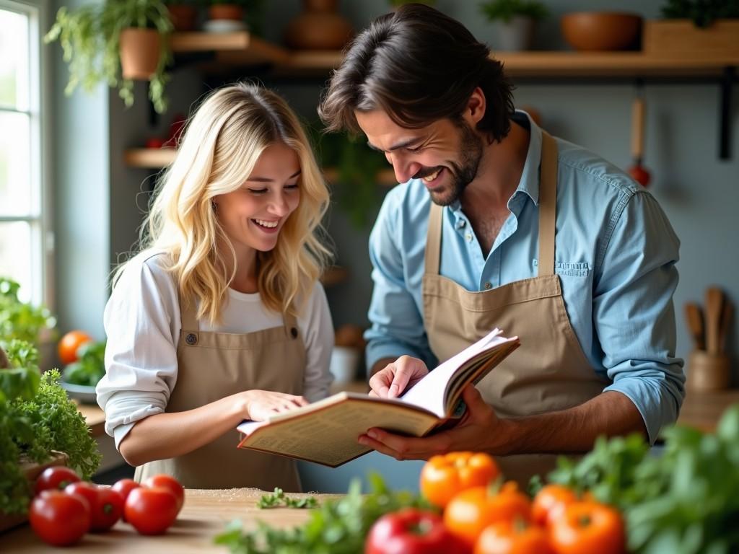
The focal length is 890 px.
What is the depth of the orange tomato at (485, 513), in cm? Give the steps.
Endpoints: (448, 528), (523, 492)
True size ~ 9.0 cm
Apparent size = sqrt((523 - 448)**2 + (528 - 492)**2) = 83 px
Depth = focal length * true size / apparent size = 890 * 9.0 / 83 = 96.5 cm
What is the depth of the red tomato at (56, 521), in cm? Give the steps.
Endpoints: (29, 518), (90, 518)
True size ~ 8.0 cm
Apparent size = 90 - 29 = 61 px
Depth = focal length * true size / apparent size = 890 * 8.0 / 61 = 116.7 cm
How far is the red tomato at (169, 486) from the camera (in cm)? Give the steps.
Endpoints: (147, 478), (183, 506)
True size ~ 6.4 cm
Apparent size = sqrt((183 - 147)**2 + (506 - 478)**2) = 46 px
Depth = focal length * true size / apparent size = 890 * 6.4 / 46 = 123.8 cm
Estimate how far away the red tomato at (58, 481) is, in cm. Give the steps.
Endpoints: (35, 486), (81, 478)
True size ~ 6.6 cm
Apparent size = sqrt((81 - 35)**2 + (486 - 478)**2) = 47 px
Depth = focal length * true size / apparent size = 890 * 6.6 / 47 = 125.0 cm
